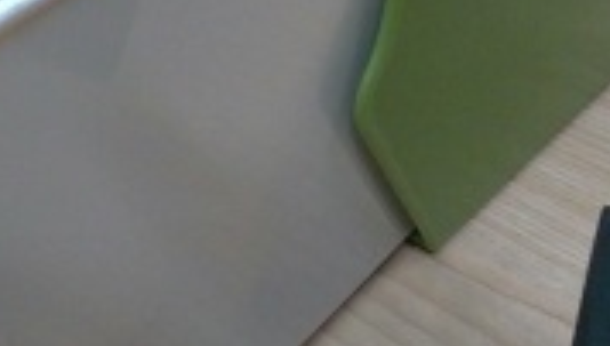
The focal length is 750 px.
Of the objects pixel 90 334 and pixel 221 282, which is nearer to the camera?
pixel 90 334

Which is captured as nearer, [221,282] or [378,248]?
[221,282]

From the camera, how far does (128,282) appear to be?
97 millimetres

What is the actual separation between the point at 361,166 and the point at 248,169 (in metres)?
0.05

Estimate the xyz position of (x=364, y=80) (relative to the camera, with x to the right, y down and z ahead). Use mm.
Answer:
(10, -16, 130)

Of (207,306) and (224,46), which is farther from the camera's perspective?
(207,306)

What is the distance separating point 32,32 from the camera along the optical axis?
0.230 ft

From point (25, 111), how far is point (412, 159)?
0.10 m

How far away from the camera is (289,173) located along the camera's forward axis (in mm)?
117

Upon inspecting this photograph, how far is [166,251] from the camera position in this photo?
99 millimetres

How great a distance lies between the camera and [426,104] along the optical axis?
14.7cm

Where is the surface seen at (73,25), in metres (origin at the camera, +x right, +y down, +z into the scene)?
(-0.023, -0.015, 0.073)

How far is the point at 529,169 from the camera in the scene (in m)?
0.21

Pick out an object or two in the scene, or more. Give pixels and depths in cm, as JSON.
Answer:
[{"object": "box", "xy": [162, 193], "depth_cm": 9.4}]

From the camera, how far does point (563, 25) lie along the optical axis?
0.597ft

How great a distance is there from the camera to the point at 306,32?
3.93 inches

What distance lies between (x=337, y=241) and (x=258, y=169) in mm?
52
